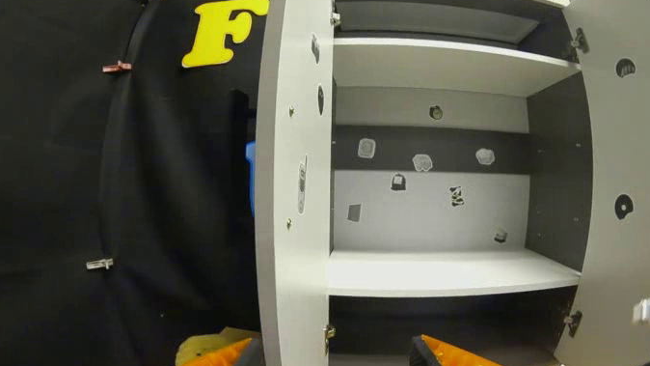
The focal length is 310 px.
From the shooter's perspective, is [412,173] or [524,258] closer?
[524,258]

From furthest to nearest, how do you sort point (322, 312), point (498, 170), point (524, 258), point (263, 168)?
point (498, 170)
point (524, 258)
point (322, 312)
point (263, 168)

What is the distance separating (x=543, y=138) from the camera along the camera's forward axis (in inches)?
22.99

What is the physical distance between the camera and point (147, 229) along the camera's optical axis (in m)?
0.84

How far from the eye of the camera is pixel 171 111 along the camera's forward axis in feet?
2.82

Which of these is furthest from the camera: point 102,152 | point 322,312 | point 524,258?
point 102,152

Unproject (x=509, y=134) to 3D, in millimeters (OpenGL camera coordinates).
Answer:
(464, 145, -673)

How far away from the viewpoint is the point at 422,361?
11.1 centimetres

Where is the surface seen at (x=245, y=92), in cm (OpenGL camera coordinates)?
(-23.8, 30.9, -86.7)

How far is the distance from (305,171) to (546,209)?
598 mm

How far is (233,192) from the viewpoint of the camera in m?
0.86

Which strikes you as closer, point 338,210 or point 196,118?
point 338,210

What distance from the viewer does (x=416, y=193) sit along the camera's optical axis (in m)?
0.71

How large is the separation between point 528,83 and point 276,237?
26.27 inches

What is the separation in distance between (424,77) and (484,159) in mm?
271

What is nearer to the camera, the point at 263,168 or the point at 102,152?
the point at 263,168

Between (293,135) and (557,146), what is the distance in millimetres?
595

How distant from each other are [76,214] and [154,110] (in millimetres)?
438

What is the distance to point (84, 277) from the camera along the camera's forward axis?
666 millimetres

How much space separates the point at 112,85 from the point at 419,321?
1207 millimetres

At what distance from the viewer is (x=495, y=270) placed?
0.50 metres

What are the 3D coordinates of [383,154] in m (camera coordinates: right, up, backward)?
(0.138, 0.076, -0.722)

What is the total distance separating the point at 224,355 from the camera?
122mm
